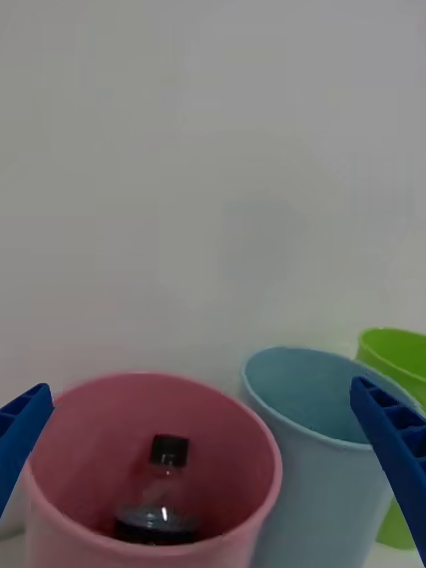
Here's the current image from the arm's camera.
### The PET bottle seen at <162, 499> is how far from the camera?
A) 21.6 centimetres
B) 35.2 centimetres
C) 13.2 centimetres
B

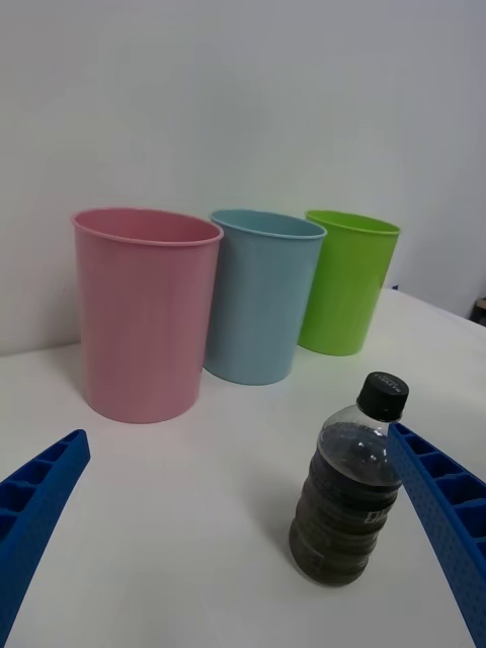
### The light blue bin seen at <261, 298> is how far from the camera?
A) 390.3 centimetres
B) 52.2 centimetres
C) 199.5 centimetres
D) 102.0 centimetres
B

